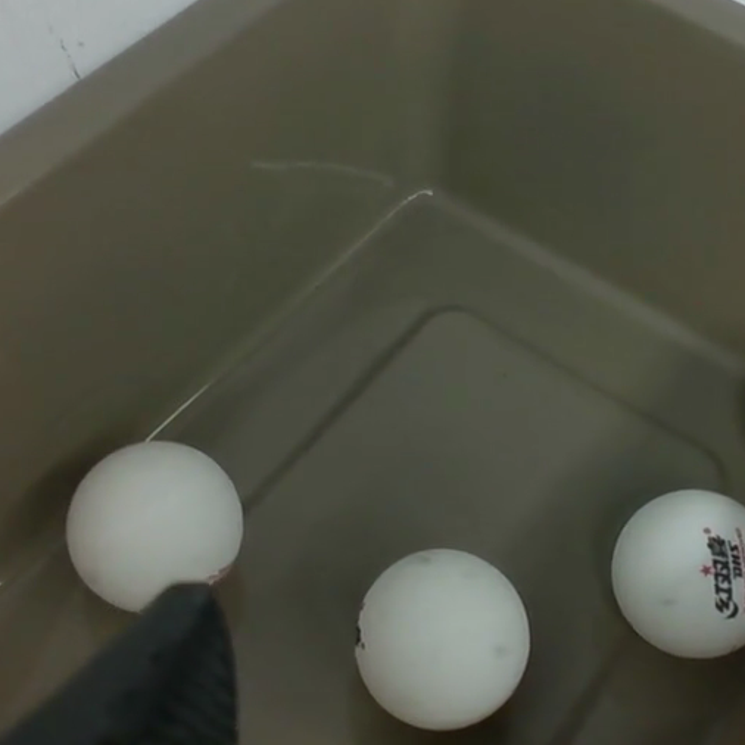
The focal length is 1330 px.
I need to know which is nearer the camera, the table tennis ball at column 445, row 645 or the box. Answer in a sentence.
Between the table tennis ball at column 445, row 645 and the box, the lens is nearest to the table tennis ball.
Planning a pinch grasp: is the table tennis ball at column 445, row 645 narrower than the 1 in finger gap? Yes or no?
no
